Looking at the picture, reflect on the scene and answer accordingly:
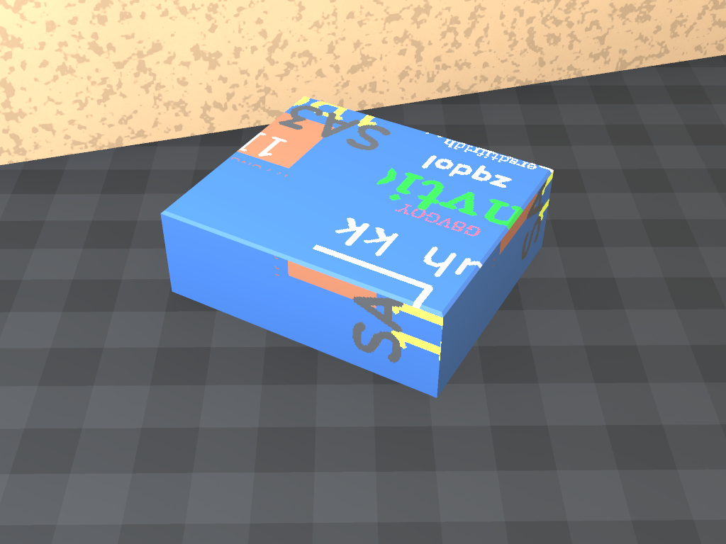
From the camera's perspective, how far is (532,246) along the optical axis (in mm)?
291

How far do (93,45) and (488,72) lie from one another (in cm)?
13.9

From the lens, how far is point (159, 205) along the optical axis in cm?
31.7

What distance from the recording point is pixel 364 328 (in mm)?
251

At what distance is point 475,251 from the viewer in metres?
0.254

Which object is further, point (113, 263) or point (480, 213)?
point (113, 263)

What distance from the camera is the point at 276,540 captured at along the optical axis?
220 mm

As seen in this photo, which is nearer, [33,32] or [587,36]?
[33,32]

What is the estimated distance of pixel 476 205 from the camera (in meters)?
0.269

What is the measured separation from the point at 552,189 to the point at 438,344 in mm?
105

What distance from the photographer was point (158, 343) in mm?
268

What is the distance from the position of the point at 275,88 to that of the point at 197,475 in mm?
155

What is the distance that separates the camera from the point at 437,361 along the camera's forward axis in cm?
24.5

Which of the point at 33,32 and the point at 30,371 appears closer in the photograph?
the point at 30,371

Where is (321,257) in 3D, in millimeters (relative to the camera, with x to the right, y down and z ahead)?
(-10, -4, 251)

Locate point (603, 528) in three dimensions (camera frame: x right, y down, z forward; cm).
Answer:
(5.3, 5.7, 22.3)

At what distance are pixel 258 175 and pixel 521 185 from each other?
7.3 cm
